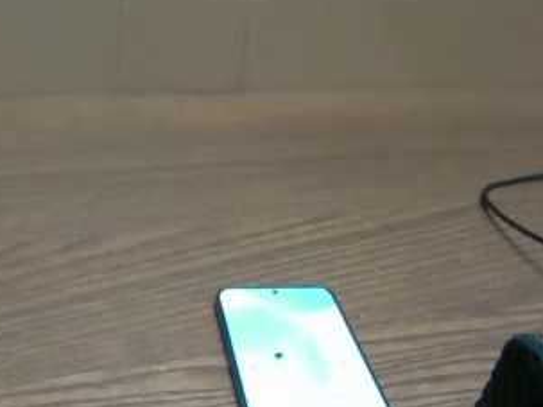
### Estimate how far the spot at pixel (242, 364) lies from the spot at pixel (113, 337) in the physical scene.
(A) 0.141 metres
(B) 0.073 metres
(B)

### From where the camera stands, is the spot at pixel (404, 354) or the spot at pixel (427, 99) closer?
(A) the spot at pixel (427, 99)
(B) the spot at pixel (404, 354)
(B)

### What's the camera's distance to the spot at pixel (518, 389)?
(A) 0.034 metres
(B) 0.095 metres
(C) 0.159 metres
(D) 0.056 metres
(B)

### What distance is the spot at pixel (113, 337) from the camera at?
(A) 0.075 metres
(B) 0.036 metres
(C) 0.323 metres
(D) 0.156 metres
(C)

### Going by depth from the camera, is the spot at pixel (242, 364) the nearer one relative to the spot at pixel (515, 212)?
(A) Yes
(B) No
(A)

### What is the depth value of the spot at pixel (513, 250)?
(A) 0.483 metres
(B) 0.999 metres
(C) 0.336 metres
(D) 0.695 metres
(A)

